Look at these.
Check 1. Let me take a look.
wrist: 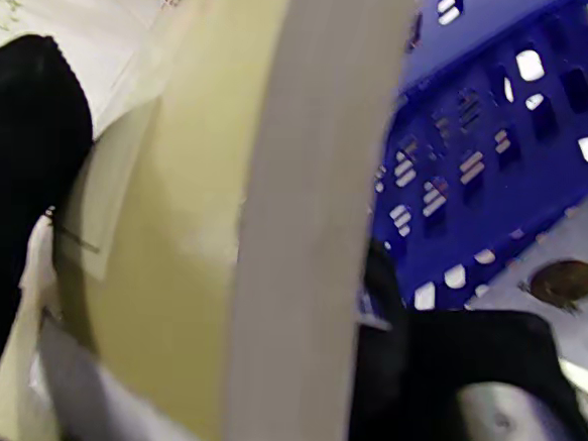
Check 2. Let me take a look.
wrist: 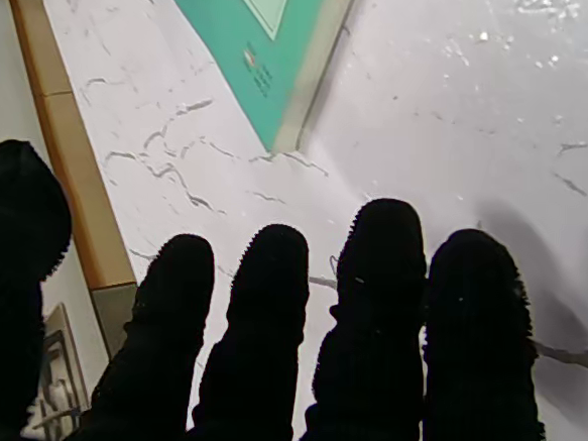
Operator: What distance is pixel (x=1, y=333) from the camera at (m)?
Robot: 0.061 meters
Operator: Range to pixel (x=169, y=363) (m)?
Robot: 0.109 meters
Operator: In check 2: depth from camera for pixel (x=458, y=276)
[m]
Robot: 0.108 meters
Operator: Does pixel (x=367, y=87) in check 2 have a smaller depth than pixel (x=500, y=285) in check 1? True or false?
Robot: true
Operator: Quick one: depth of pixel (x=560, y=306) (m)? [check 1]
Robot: 0.248 meters
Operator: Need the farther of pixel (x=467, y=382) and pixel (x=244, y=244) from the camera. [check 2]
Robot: pixel (x=244, y=244)
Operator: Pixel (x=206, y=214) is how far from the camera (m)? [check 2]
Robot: 0.292 meters
